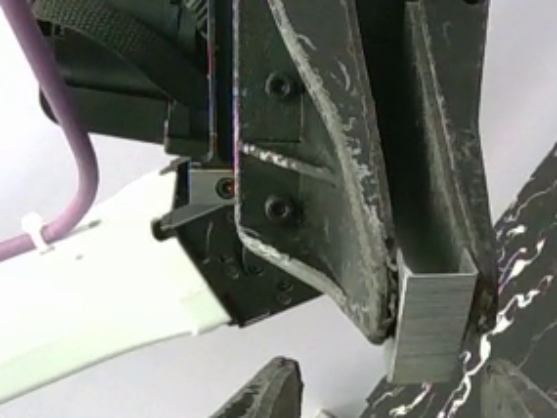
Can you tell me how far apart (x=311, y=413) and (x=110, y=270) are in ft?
1.775

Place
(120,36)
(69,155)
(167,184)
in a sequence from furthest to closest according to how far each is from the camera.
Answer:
1. (69,155)
2. (167,184)
3. (120,36)

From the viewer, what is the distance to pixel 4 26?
2.187 ft

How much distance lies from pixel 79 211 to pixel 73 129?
0.188ft

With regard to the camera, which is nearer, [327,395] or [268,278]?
[268,278]

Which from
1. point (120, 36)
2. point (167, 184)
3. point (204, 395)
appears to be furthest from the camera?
point (204, 395)

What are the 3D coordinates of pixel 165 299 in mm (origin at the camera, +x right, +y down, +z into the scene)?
(-45, 38, 322)

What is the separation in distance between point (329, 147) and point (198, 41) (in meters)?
0.119

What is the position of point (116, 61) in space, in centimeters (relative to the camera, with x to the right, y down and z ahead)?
(-5.3, -4.8, 27.2)

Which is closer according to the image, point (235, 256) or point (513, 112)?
point (235, 256)

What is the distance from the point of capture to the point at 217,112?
211 millimetres

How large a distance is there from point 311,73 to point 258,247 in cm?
4.6

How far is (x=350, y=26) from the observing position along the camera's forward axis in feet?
0.519

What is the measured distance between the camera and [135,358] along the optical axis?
755 mm

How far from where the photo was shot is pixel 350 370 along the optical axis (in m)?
0.812

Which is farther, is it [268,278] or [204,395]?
[204,395]

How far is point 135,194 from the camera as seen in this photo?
335mm

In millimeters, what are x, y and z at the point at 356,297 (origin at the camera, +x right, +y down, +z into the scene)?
(14, 16, 140)

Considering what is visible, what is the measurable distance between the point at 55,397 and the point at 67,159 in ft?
0.741

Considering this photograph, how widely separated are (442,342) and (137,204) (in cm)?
21.4

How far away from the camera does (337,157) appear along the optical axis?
15.5cm

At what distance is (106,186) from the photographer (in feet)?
2.322

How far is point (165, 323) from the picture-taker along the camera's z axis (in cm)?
32.7
